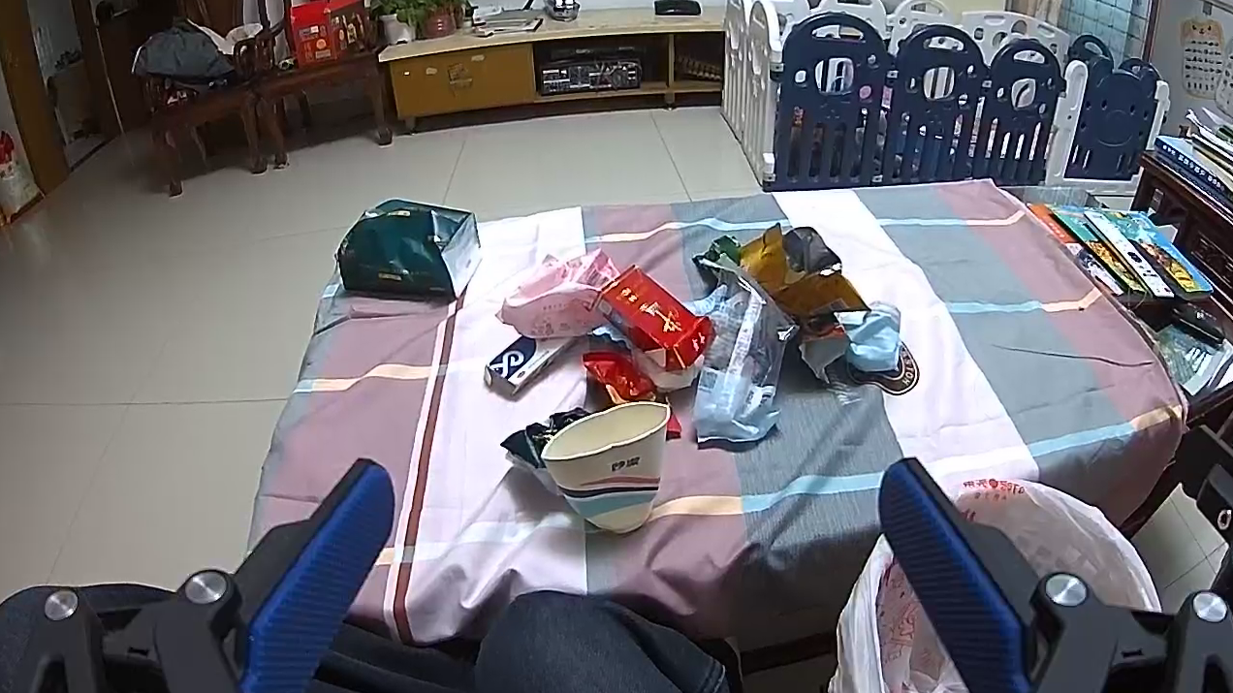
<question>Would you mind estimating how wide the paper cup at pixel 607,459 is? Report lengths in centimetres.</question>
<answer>About 8.3 centimetres across.</answer>
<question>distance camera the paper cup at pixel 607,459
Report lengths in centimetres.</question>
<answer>About 38.8 centimetres.</answer>
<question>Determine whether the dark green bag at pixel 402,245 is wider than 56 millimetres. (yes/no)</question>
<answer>Yes</answer>
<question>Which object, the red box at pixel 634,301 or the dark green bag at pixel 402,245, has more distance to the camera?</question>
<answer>My answer is the dark green bag.</answer>
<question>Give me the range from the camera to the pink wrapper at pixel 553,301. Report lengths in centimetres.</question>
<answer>The camera is 54.2 centimetres from the pink wrapper at pixel 553,301.</answer>
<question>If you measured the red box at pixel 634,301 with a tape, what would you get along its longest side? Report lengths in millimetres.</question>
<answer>Estimated 101 millimetres.</answer>
